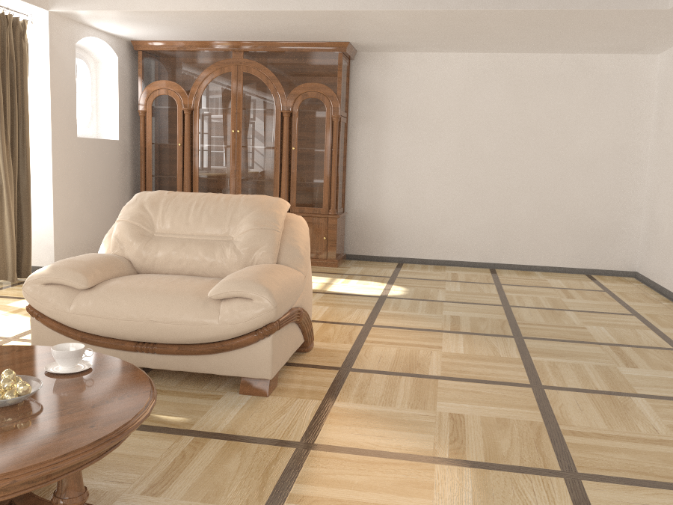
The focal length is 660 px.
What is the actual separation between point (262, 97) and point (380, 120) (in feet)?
4.35

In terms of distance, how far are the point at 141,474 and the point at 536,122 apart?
19.4 ft

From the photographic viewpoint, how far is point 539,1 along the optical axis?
16.5ft

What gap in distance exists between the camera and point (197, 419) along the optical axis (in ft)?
9.26

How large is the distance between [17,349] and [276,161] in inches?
190

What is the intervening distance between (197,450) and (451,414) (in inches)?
45.2

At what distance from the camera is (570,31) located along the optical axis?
5781mm

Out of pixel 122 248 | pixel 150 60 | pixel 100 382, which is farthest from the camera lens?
pixel 150 60

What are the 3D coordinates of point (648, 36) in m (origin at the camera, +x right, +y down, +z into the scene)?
(2.76, -1.91, 5.89)

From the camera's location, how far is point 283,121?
6931mm

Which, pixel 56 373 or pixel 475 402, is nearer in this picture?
pixel 56 373

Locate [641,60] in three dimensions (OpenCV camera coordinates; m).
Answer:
(3.11, -1.96, 6.79)

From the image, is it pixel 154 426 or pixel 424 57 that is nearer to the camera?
pixel 154 426

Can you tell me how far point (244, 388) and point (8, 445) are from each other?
5.16 ft

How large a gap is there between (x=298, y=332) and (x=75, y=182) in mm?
3659

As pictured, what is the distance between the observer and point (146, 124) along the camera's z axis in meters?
7.21

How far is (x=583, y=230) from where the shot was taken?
711 cm

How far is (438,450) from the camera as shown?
2603mm

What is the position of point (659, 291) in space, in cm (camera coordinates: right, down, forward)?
(304, 37, 625)

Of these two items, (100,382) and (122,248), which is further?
(122,248)

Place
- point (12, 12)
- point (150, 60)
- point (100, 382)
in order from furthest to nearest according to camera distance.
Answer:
point (150, 60), point (12, 12), point (100, 382)

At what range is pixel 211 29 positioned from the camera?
6295mm

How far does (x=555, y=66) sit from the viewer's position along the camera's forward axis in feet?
22.8
